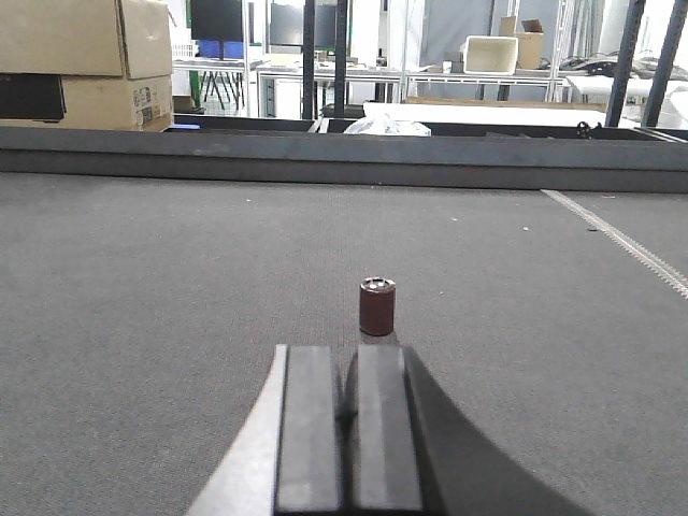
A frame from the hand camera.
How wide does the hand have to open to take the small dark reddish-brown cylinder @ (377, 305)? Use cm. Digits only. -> 3.1
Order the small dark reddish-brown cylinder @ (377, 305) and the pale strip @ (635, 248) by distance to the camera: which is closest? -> small dark reddish-brown cylinder
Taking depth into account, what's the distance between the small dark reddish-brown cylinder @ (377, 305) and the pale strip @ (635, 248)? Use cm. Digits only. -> 39.5
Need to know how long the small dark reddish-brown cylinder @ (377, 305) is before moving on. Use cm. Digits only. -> 5.1
